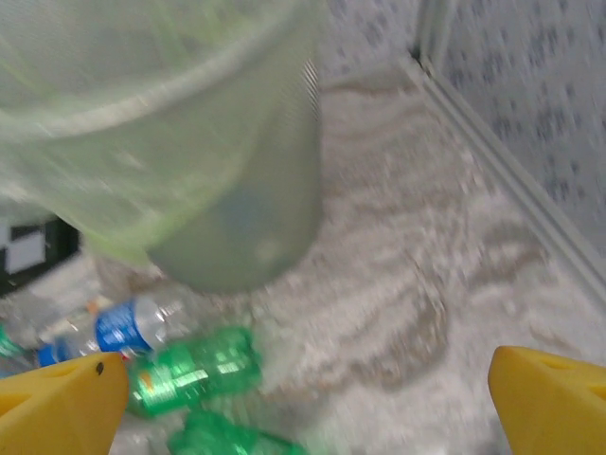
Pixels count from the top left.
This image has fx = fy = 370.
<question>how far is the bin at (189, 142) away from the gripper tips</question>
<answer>approx. 13.1 cm</answer>
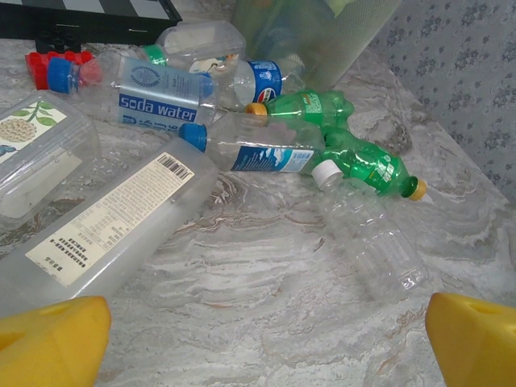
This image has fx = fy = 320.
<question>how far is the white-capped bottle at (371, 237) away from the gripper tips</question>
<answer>approx. 25.2 cm</answer>
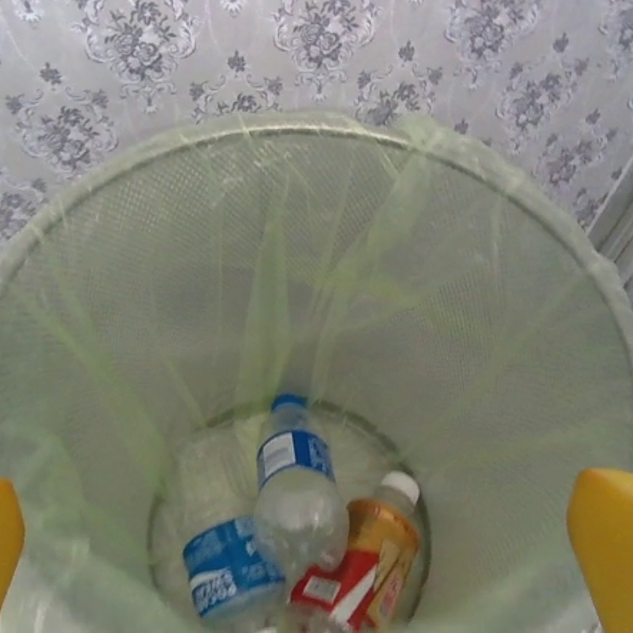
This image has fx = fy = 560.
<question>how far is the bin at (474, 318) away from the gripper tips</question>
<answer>approx. 24.4 cm</answer>
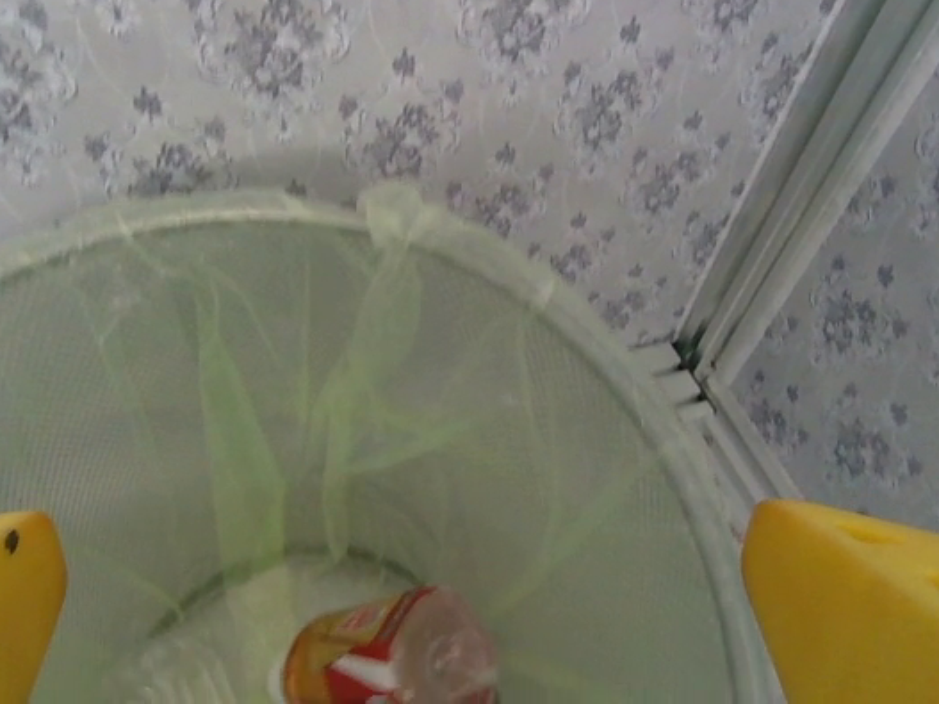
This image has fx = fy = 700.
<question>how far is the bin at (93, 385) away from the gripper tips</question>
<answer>approx. 20.9 cm</answer>
